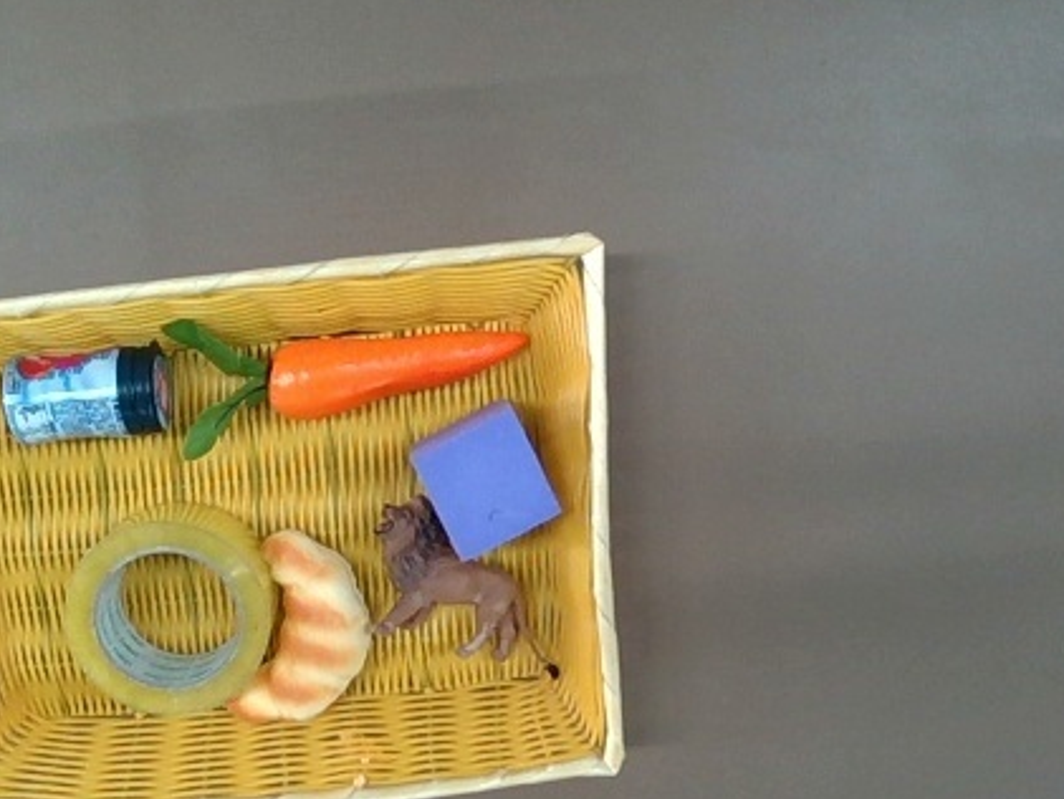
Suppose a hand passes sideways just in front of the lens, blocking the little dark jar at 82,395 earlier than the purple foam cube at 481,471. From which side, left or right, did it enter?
left

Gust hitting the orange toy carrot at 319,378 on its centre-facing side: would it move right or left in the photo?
left

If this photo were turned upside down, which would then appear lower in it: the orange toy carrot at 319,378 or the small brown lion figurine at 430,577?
the orange toy carrot

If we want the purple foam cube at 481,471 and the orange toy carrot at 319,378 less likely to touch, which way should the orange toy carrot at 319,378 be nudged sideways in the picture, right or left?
left

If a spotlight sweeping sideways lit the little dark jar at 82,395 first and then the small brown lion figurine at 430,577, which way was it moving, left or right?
right

